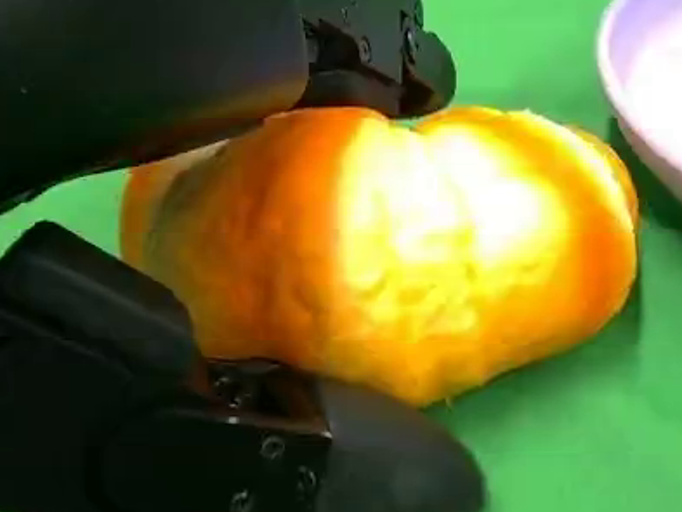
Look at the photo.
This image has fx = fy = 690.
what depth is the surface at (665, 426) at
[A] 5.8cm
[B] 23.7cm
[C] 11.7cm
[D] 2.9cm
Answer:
[C] 11.7cm
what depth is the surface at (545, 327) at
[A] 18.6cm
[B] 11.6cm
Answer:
[B] 11.6cm
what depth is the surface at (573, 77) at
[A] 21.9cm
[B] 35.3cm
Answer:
[A] 21.9cm
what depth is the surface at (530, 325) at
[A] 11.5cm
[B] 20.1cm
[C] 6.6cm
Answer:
[A] 11.5cm
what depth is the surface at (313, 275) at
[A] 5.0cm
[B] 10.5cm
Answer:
[B] 10.5cm
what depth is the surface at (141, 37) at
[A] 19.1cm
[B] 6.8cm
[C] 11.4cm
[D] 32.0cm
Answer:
[B] 6.8cm
